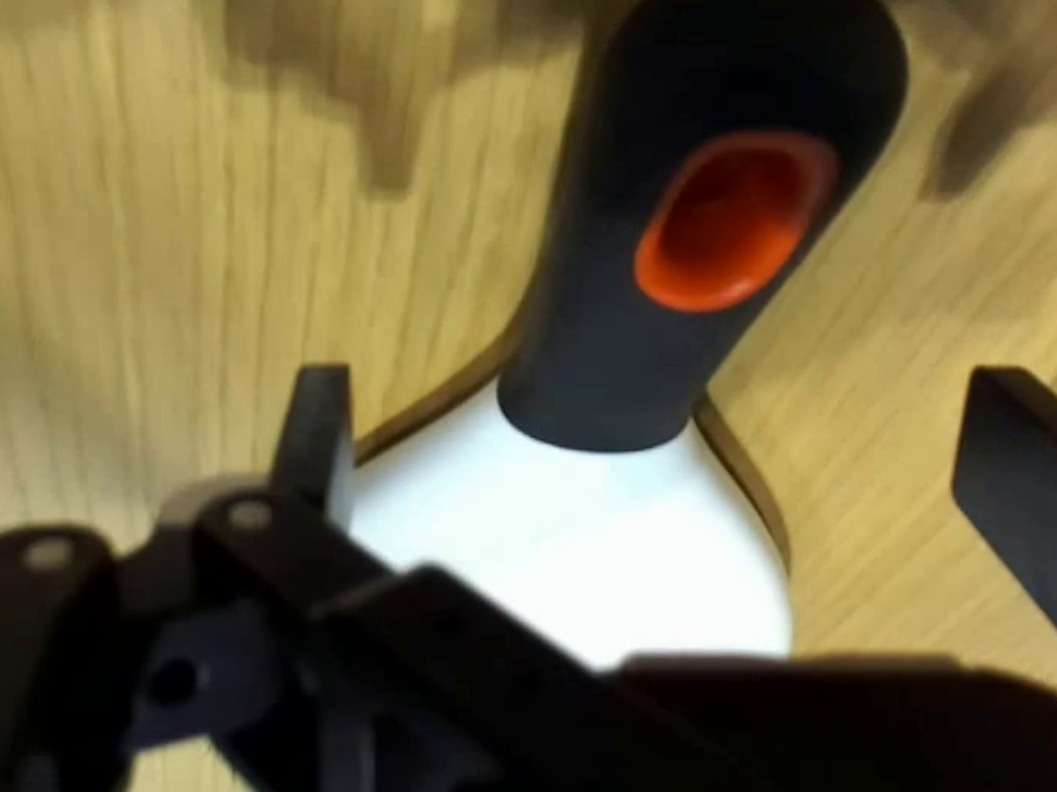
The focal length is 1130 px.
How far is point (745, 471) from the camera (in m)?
0.252
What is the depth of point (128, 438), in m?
0.236
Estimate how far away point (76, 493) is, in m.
0.251
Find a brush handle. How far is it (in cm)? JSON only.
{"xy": [742, 106], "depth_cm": 14.3}
